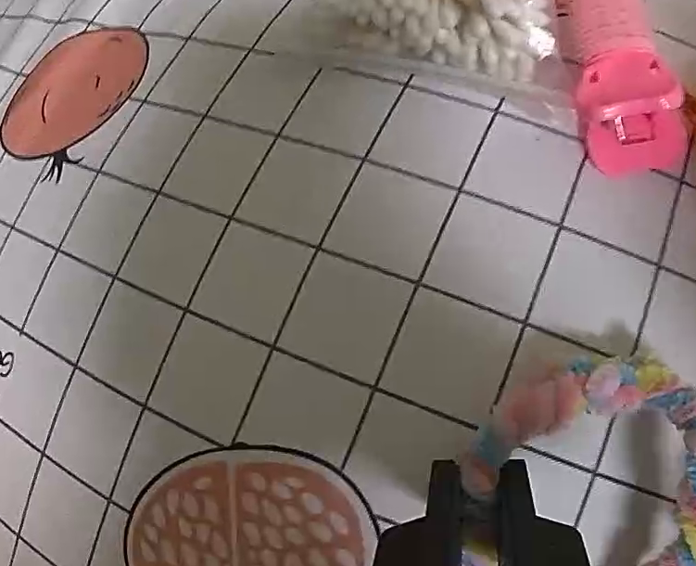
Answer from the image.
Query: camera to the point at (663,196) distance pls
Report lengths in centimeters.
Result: 14 centimeters
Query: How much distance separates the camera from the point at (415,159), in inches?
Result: 6 inches
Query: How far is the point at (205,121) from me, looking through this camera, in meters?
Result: 0.18 meters
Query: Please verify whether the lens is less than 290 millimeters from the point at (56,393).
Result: yes
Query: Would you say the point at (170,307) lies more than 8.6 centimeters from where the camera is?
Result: yes
